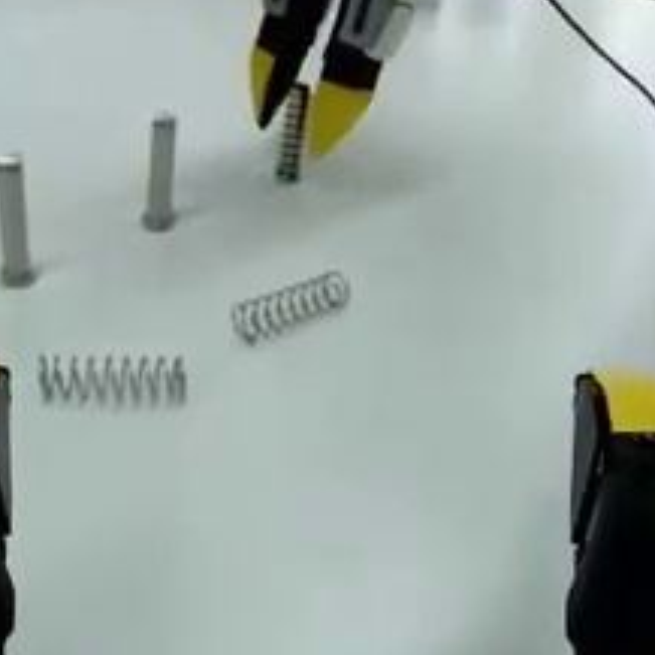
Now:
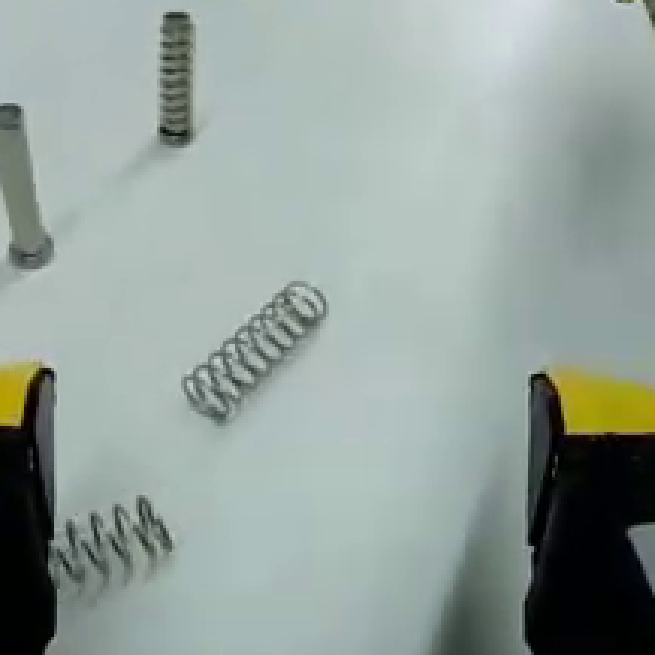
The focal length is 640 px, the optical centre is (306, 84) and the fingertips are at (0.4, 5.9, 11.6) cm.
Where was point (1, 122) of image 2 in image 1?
[159, 129]
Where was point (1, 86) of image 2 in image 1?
[164, 113]
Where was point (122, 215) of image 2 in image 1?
[231, 213]
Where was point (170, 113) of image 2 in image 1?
[286, 157]
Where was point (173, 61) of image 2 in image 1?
[293, 119]
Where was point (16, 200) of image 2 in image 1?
[157, 185]
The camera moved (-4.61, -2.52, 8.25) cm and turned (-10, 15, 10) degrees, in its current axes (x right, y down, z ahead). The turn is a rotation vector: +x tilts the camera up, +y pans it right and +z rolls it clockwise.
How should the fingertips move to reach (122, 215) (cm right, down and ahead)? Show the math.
Match in image 1: (231, 213)
Lens distortion: small
Without the rotation = (231, 213) rotated by (10, -15, -10) degrees = (71, 131)
Shift in y = 131 − 215 = -84 px
Pixels from centre = 131 − 84 = 47 px
Depth = (focal length × move down − pixels from centre × move ahead) ÷ shift = (640 × (-2.52) − 47 × 8.25) ÷ (-84) = (-1612.8 − 387.75) ÷ (-84) = -2000.55 ÷ (-84) = 23.8 cm
Right of the camera ≈ -7.2 cm
Down from the camera ≈ 5.1 cm
From the fingertips = (right, down, depth) − fingertips = (-7.2, 5.1, 23.8) − (0.4, 5.9, 11.6) = (-7.6, -0.8, 12.2) cm
Between the fingers? no
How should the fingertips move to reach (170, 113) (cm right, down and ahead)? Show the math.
Match in image 1: (286, 157)
Lens distortion: small
Without the rotation = (286, 157) rotated by (10, -15, -10) degrees = (118, 63)
Shift in x = 118 − 170 = -52 px
Pixels from centre = 118 − 306 = -188 px
Depth = (focal length × move right − pixels from centre × move ahead) ÷ shift = (640 × (-4.61) − (-188) × 8.25) ÷ (-52) = (-2950.4 − (-1551)) ÷ (-52) = -1399.4 ÷ (-52) = 26.9 cm
Right of the camera = (x − centre x) × depth ÷ focal length = (170 − 306) × 26.9 ÷ 640 = -5.7 cm
Down from the camera = (y − centre y) × depth ÷ focal length = (113 − 84) × 26.9 ÷ 640 = 1.2 cm
From the fingertips = (right, down, depth) − fingertips = (-5.7, 1.2, 26.9) − (0.4, 5.9, 11.6) = (-6.1, -4.7, 15.3) cm
Between the fingers? no
